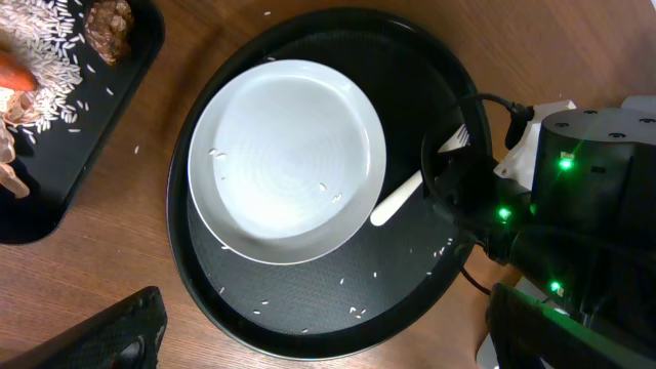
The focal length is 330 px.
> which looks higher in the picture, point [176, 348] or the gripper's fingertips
The gripper's fingertips are higher in the picture.
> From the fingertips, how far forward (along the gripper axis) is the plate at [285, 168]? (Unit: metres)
0.222 metres from the fingertips.
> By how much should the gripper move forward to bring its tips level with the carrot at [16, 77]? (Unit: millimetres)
That'd be 156 millimetres.
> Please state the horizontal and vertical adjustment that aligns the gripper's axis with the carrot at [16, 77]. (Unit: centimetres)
To line the gripper up with the carrot at [16, 77] in its own frame, it should move 20.7 centimetres to the left and 4.0 centimetres up.
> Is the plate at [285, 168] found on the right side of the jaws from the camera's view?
nope
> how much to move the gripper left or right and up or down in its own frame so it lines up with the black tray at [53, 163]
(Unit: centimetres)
In the gripper's own frame, pointing the fingers straight at the black tray at [53, 163] calls for a shift of 20.5 centimetres to the left and 2.1 centimetres down.
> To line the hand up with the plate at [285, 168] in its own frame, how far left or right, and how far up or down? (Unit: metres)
The sideways and vertical offset from the gripper's axis to the plate at [285, 168] is 0.042 metres to the left and 0.054 metres down.
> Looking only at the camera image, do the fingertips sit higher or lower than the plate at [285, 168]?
The fingertips are lower in the camera image.
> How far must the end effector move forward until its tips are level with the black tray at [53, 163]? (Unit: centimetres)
Approx. 15.6 centimetres.
